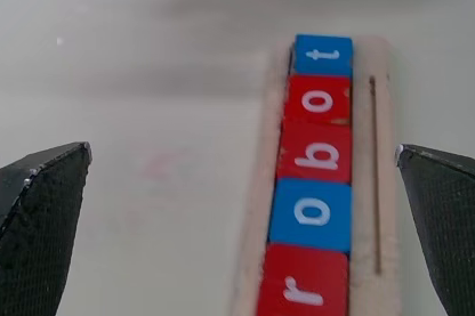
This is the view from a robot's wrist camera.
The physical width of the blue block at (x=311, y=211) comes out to 0.032 m.
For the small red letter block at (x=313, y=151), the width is 0.032 m.
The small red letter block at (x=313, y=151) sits 0.204 m from the camera.
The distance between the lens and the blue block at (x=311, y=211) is 0.185 m.
